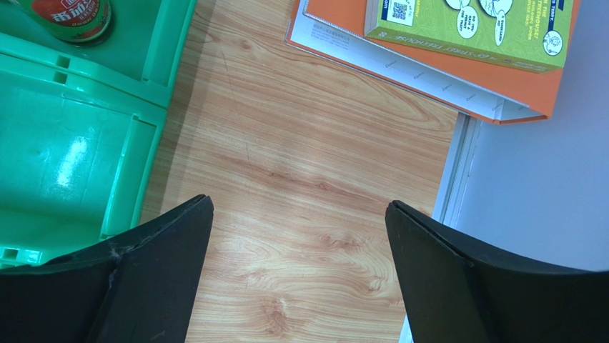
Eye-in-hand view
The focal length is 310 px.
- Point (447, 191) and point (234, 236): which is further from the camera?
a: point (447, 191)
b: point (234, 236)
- a: point (447, 191)
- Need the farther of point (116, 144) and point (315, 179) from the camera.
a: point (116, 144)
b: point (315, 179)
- b: point (315, 179)
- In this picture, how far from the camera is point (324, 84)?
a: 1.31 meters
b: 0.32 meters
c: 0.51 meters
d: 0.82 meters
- b: 0.32 meters
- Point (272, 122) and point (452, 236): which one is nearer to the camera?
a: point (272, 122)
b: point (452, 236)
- b: point (452, 236)
